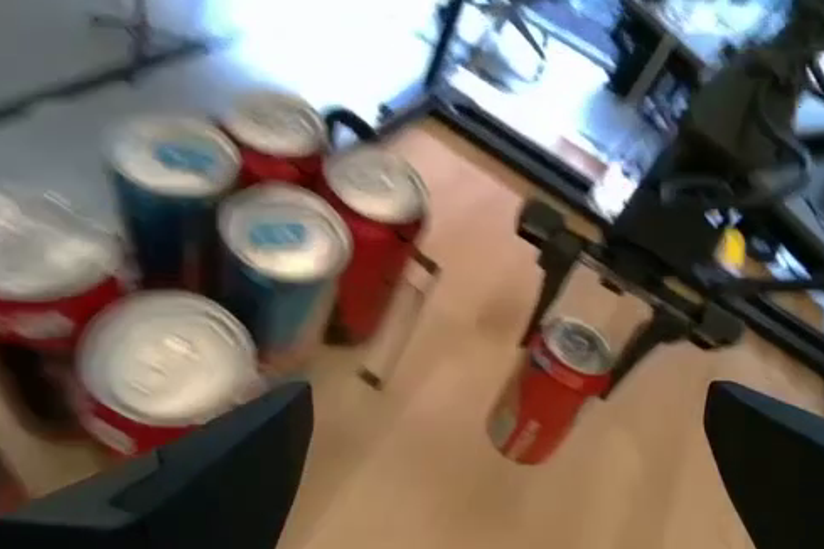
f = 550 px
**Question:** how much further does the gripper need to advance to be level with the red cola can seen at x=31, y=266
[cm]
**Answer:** ~9.1 cm

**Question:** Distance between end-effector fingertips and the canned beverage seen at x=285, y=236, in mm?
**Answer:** ~153 mm

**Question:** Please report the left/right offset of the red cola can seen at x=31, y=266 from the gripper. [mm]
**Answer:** left 162 mm

